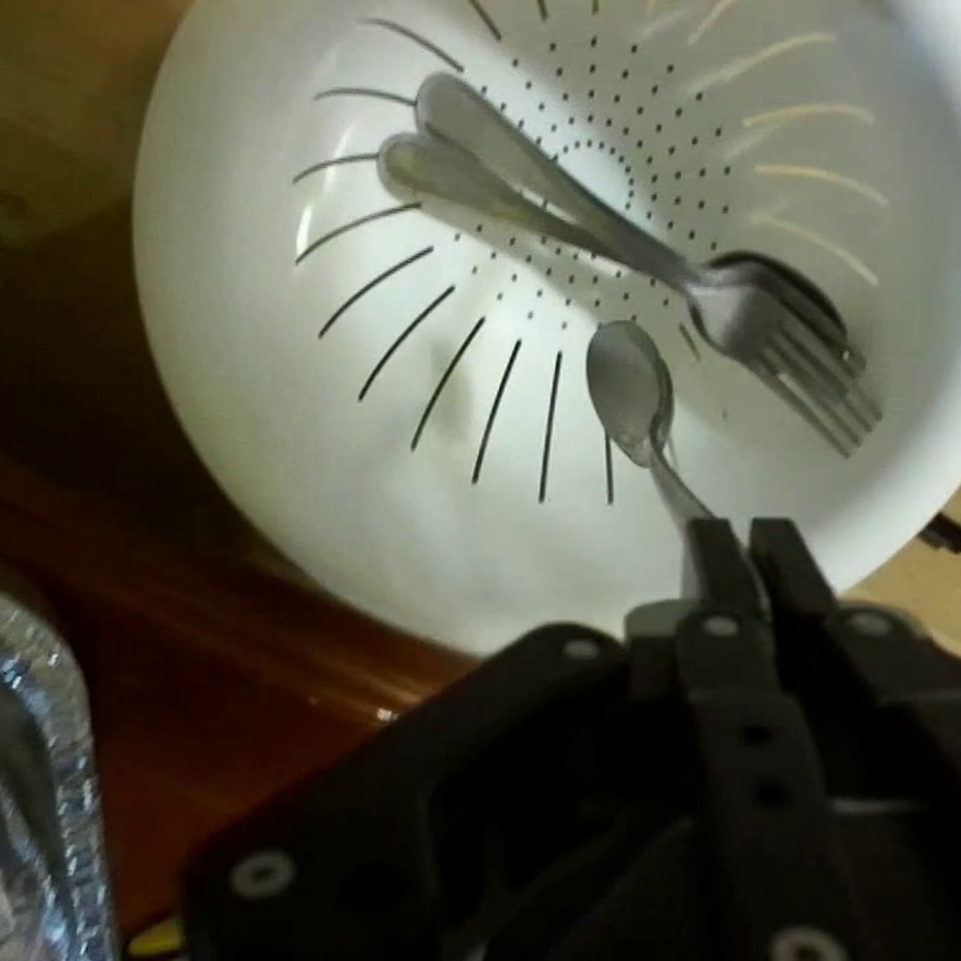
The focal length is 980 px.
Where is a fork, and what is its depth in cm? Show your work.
Position in the image: (765, 315)
Opposite edges: (416, 113), (868, 394)
Size in pixels = sqrt((868 - 416)^2 + (394 - 113)^2) = 532 px
Physical size ≈ 20.0 cm
Depth = focal length * physical size / size in pixels = 980 * 20.0 / 532 = 36.8 cm
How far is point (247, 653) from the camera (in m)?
0.36
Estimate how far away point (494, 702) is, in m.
0.11
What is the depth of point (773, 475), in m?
0.37
